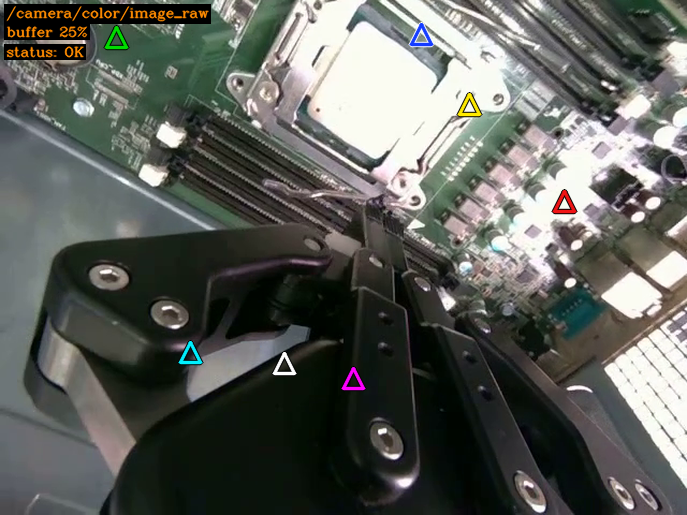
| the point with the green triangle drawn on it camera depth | 6.7 in. |
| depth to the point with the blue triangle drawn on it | 6.5 in. |
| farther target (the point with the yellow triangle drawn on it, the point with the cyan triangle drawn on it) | The point with the yellow triangle drawn on it. |
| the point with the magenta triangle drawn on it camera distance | 2.9 in. |
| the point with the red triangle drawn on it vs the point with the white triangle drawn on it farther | The point with the red triangle drawn on it. |
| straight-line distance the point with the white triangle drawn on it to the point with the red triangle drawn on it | 6.8 in. |
